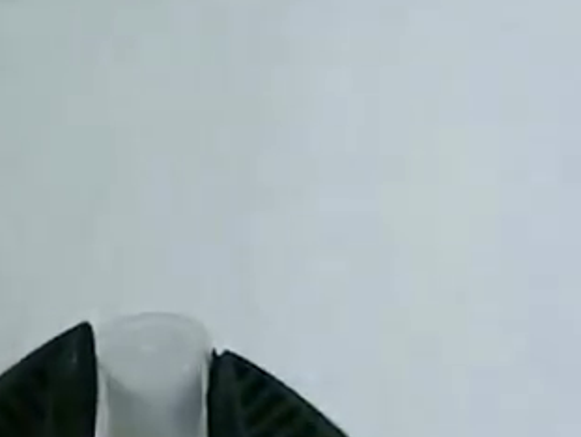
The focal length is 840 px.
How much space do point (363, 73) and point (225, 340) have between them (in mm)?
129

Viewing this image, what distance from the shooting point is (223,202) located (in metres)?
0.34

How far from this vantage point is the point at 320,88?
0.36m

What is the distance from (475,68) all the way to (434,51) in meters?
0.02

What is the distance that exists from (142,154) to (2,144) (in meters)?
0.05

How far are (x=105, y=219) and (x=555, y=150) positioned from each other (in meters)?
0.20

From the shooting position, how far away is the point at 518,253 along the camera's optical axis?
14.55 inches

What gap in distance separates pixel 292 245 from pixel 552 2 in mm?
168

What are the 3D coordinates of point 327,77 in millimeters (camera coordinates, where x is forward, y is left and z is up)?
(363, -15, 59)

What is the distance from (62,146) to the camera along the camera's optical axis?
0.32 metres

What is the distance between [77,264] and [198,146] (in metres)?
0.07

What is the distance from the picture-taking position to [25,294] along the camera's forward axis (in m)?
0.31

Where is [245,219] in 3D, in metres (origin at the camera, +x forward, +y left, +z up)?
(0.338, 0.018, 0.000)

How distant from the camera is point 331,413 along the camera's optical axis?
0.33 meters

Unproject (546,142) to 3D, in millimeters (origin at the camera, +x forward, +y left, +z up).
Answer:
(386, -110, 32)

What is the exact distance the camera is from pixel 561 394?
0.36 metres

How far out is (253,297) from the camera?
331mm

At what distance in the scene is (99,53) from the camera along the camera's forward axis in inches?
13.23
